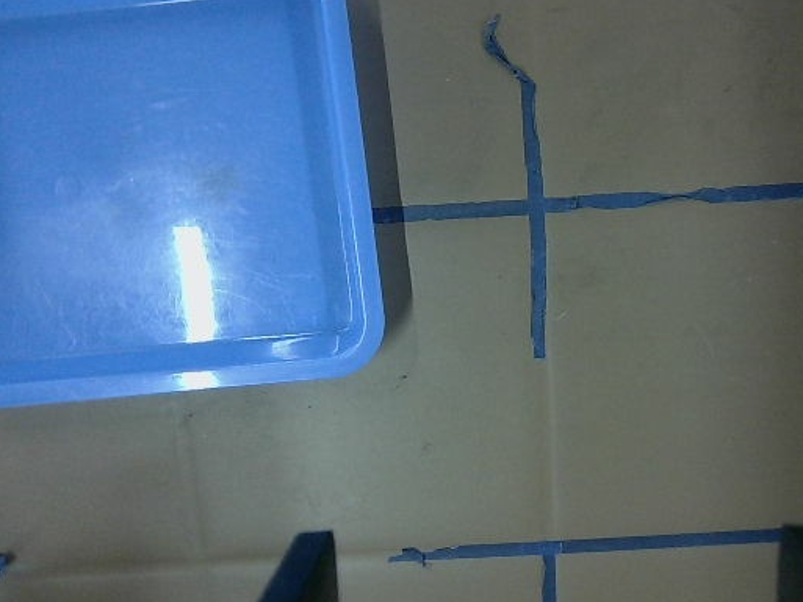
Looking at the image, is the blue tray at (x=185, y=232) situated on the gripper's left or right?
Left, as far as I can tell.

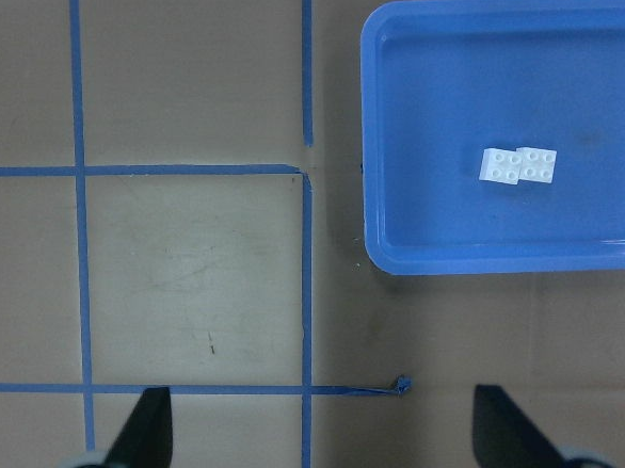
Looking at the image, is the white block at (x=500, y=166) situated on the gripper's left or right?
Right, as far as I can tell.

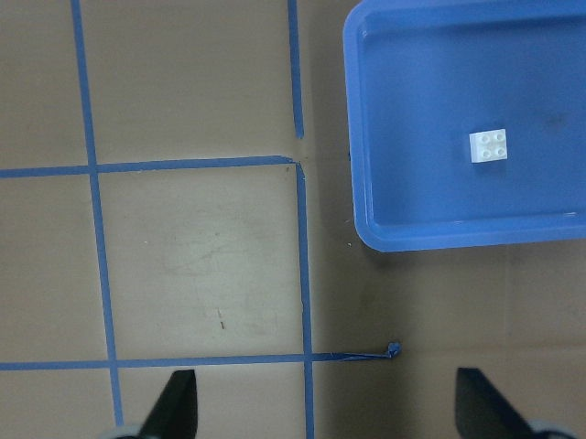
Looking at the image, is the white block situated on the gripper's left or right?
Right, as far as I can tell.

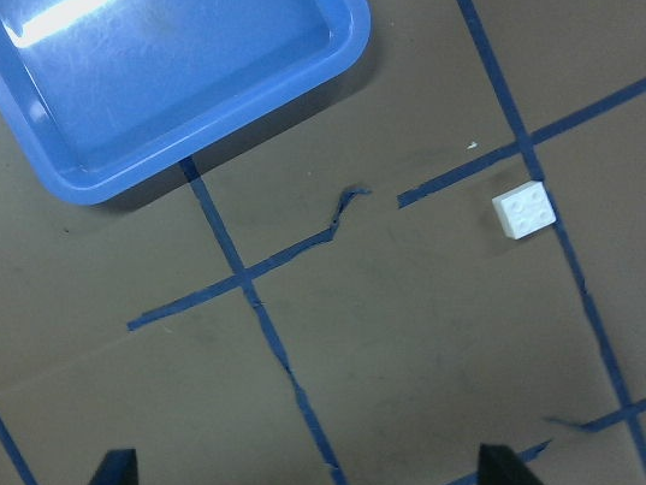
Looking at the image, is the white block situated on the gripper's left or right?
Right, as far as I can tell.

